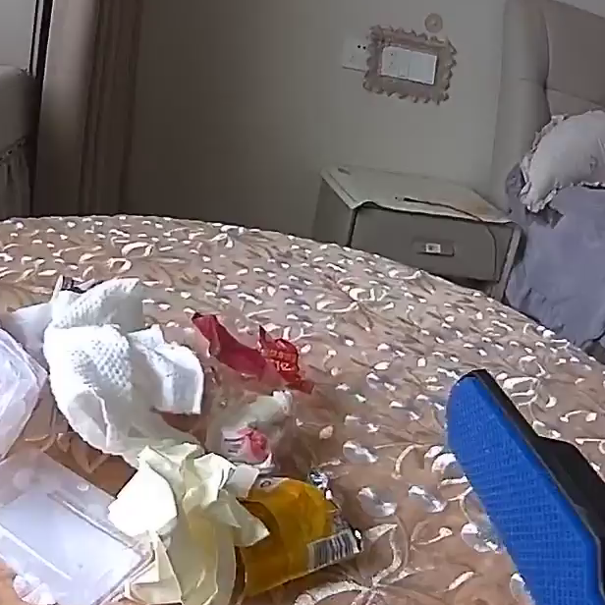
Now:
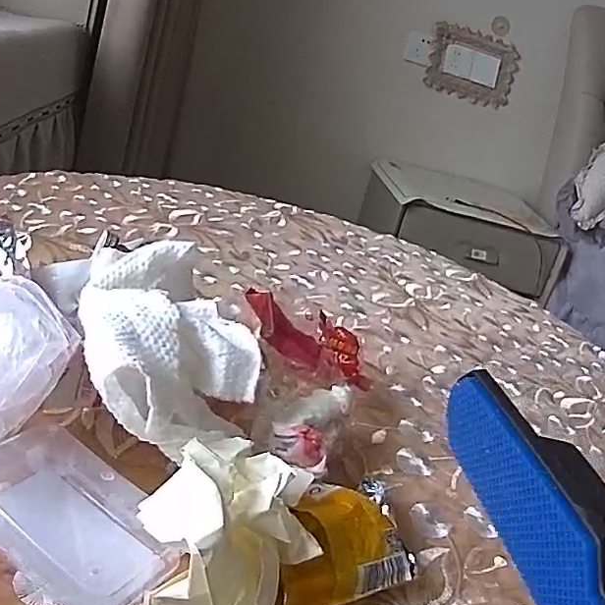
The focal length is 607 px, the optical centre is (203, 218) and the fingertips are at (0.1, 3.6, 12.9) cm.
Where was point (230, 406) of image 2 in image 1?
[181, 418]
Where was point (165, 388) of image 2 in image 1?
[121, 407]
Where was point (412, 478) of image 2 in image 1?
[359, 466]
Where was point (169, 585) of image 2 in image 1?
[144, 573]
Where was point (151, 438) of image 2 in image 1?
[114, 450]
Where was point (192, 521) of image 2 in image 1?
[150, 514]
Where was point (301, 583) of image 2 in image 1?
[258, 563]
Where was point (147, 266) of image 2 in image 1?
[100, 304]
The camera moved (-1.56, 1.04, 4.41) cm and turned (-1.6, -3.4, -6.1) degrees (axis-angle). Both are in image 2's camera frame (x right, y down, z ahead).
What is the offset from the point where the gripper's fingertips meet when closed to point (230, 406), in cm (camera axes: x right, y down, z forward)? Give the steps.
Same point in image 1: (181, 418)
Lens distortion: too large to triangulate
Depth ≈ 28.6 cm
Right of the camera ≈ 1.3 cm
Down from the camera ≈ 9.1 cm
Offset = (right, down, depth) − fingertips = (1.3, 9.1, 28.6) − (0.1, 3.6, 12.9) = (1.2, 5.5, 15.7) cm
Is that point where the fingertips would close? no
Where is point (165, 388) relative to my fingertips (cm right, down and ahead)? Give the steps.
Same point in image 1: (121, 407)
Lens distortion: too large to triangulate
Depth ≈ 22.2 cm
Right of the camera ≈ -1.4 cm
Down from the camera ≈ 6.4 cm
Offset = (right, down, depth) − fingertips = (-1.4, 6.4, 22.2) − (0.1, 3.6, 12.9) = (-1.5, 2.8, 9.3) cm
Is that point where the fingertips would close? no
